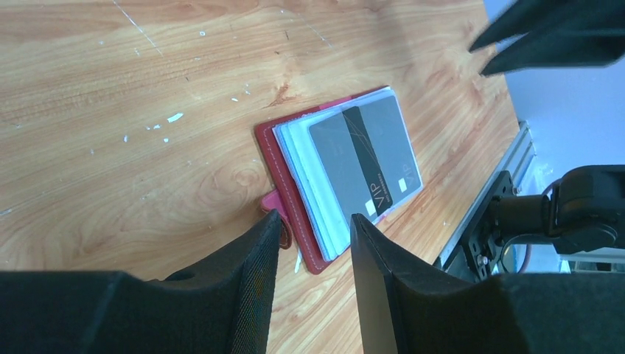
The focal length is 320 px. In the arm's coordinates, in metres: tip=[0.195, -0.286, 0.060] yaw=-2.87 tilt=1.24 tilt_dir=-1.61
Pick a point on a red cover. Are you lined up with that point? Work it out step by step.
Red cover: at (263, 130)
Spot straight below the gripper: (256, 227)
Gap right in the image ≈ -0.005 m (measured parallel to the ground, though from here the point appears right of the landing spot)
Gap up in the image ≈ 0.057 m
Image right, in the arm's axes = (cos(yaw), sin(yaw)) = (cos(-2.87), sin(-2.87)) = (-0.963, -0.268)
Image up, in the arm's axes = (-sin(yaw), cos(yaw)) = (0.268, -0.963)
Move = gap right · image right + gap up · image up = -0.005 · (-0.963, -0.268) + 0.057 · (0.268, -0.963) = (0.020, -0.054) m
Target = tip + move = (0.195, -0.286) + (0.020, -0.054) = (0.215, -0.340) m
Distance to move = √(0.020² + (-0.054)²) = 0.058 m
Lined up (within 0.02 m)? 0.058 ≥ 0.02, so no
